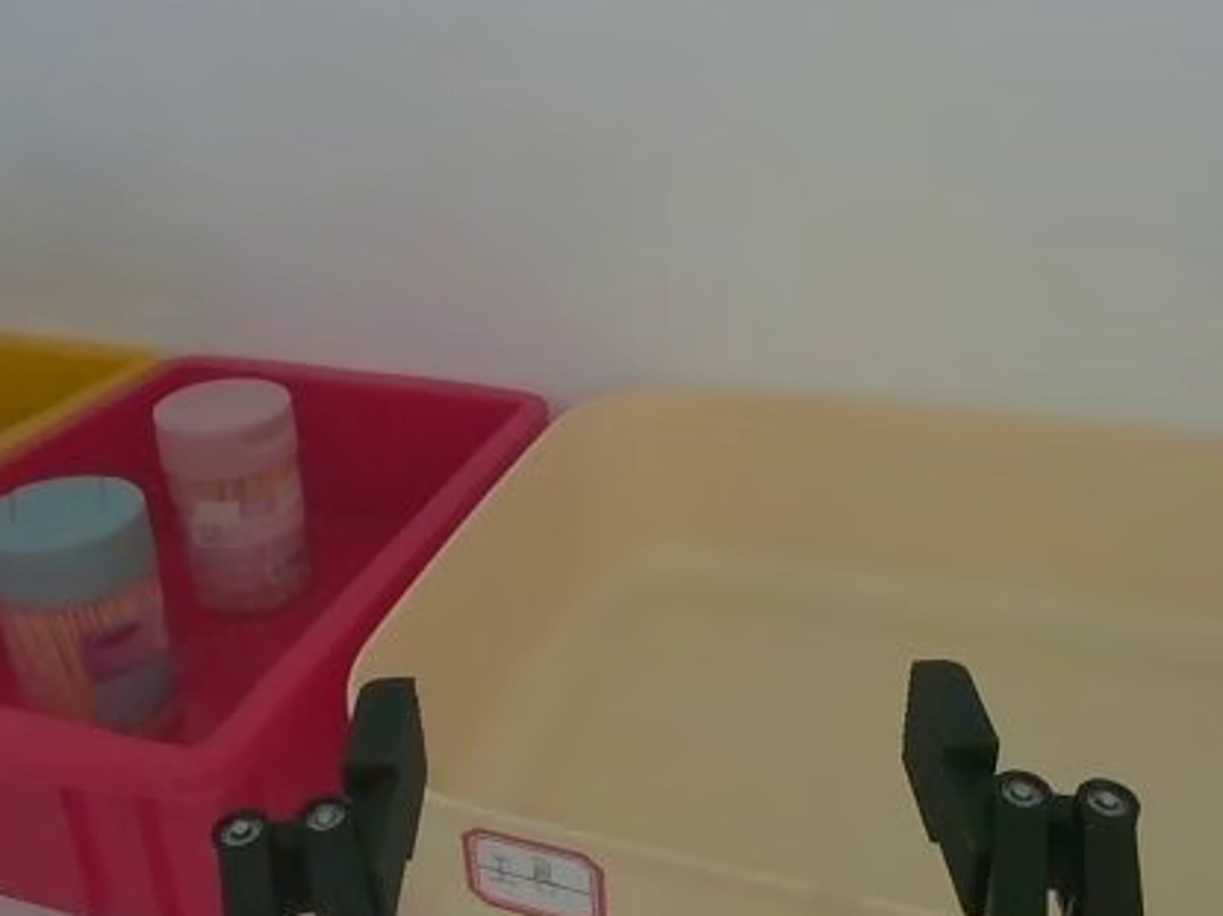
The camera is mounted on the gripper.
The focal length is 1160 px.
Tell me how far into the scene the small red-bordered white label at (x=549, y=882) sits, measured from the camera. roughly 24.1 centimetres
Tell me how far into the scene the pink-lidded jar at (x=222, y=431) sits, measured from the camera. roughly 40.8 centimetres
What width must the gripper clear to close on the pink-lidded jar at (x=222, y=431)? roughly 4.5 centimetres
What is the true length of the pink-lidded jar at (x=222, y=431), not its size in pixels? roughly 8.8 centimetres
